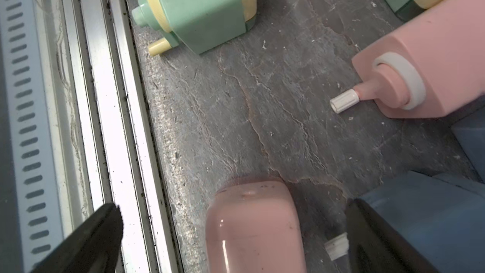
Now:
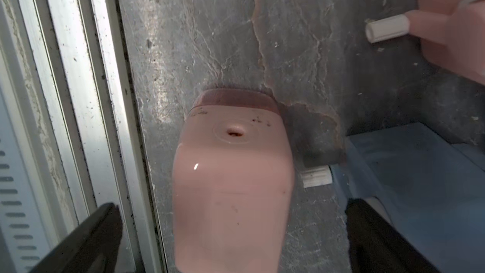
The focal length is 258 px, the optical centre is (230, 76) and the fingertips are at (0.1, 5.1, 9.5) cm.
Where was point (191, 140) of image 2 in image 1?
[215, 207]
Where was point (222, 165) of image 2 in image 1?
[240, 215]
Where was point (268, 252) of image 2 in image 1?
out of view
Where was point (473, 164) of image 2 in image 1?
[447, 184]
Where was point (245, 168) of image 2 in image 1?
[257, 213]
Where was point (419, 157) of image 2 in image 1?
[409, 193]
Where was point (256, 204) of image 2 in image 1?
[272, 244]
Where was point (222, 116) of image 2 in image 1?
[238, 189]
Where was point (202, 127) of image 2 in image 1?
[223, 198]
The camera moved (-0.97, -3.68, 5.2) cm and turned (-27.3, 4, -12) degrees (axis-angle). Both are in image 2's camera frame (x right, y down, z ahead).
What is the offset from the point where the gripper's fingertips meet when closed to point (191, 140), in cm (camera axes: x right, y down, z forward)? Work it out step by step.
Same point in image 1: (215, 207)
Lens distortion: small, but non-square pixels can throw off triangulation
Depth by eye ≈ 11.4 cm
Right of the camera ≈ -1.7 cm
Down from the camera ≈ 2.6 cm
From the fingertips = (right, down, depth) − fingertips = (-1.7, 2.6, 11.4) − (0.1, 5.1, 9.5) = (-1.8, -2.5, 1.9) cm
Between the fingers? no
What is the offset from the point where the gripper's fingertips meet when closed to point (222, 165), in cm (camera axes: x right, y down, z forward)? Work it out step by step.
Same point in image 1: (240, 215)
Lens distortion: small
Corrected for the turn = (240, 215) rotated by (27.3, -4, 12) degrees = (208, 79)
Disparity in y = 79 − 165 = -86 px
Pixels from centre = 79 − 76 = 3 px
Depth = (focal length × move down − pixels from centre × move ahead) / disparity = (258 × (-3.68) − 3 × 5.2) / (-86) = (-949.44 − 15.6) / (-86) = -965.04 / (-86) = 11.2 cm
Right of the camera ≈ -0.3 cm
Down from the camera ≈ 3.6 cm
From the fingertips = (right, down, depth) − fingertips = (-0.3, 3.6, 11.2) − (0.1, 5.1, 9.5) = (-0.4, -1.5, 1.7) cm
Between the fingers? no
